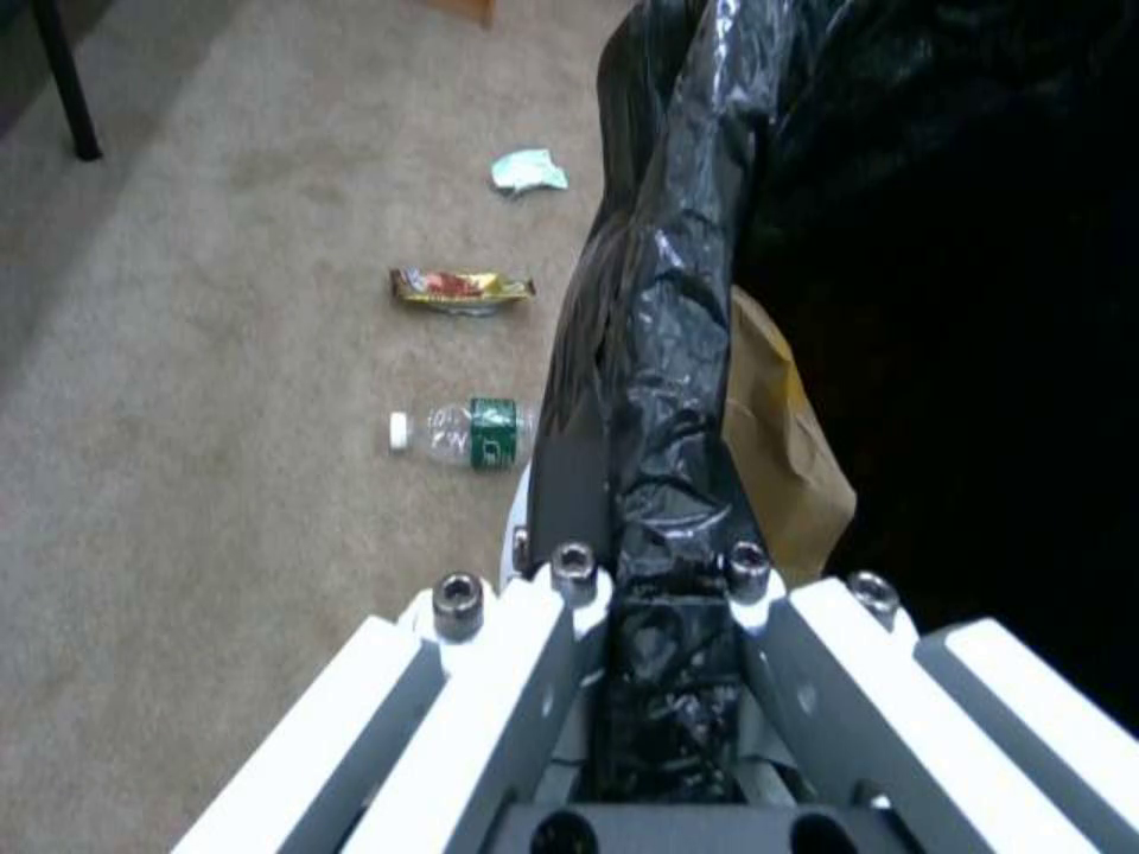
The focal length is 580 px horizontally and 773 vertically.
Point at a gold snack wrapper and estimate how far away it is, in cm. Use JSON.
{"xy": [445, 292], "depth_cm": 79.7}
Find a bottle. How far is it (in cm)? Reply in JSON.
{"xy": [488, 431], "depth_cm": 66.2}
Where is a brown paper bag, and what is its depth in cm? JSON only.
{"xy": [801, 496], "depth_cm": 19.4}
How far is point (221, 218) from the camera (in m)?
0.764
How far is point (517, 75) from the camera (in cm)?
118.2
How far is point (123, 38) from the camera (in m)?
0.870
